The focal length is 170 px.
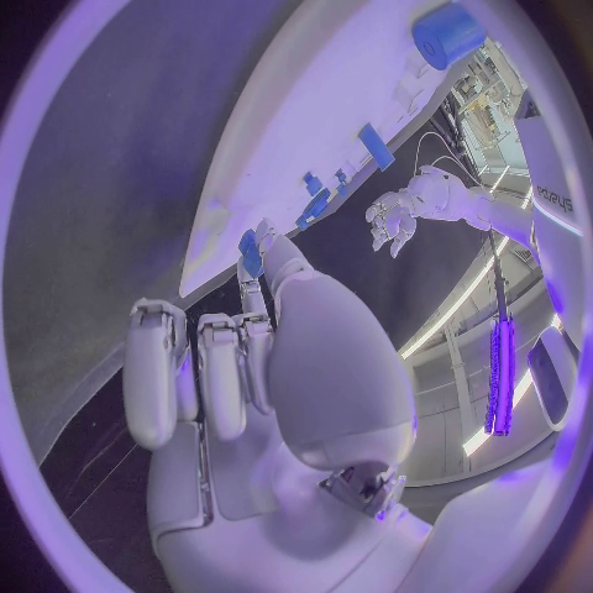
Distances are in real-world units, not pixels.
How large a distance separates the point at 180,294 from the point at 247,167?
137mm

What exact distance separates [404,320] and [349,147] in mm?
1346

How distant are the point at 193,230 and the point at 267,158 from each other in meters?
0.063

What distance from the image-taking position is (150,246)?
7.5 cm

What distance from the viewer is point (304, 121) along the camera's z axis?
0.064m

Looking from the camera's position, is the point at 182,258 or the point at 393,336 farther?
the point at 393,336

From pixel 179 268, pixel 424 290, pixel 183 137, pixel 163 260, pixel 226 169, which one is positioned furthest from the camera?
pixel 424 290

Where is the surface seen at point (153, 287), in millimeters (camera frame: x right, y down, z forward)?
(-109, -5, 106)

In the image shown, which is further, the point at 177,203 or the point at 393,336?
the point at 393,336

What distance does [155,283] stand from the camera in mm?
104

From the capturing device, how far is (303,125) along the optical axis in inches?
2.60

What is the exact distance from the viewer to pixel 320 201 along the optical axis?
0.857 feet

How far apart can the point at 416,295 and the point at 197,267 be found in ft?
4.550

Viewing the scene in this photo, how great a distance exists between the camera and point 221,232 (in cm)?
13.0

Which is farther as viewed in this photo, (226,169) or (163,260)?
(163,260)

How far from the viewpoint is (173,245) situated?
9.3 cm

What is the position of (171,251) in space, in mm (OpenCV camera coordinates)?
(-82, -24, 96)

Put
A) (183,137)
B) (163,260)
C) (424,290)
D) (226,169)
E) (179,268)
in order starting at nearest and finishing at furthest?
(183,137) < (226,169) < (163,260) < (179,268) < (424,290)

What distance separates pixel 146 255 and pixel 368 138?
0.184m

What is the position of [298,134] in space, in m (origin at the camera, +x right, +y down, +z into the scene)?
(0.004, -0.066, 0.070)

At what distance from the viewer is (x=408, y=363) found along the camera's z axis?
7.585ft

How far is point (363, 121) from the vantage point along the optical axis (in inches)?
3.99

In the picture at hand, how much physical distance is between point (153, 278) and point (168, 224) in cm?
4.5
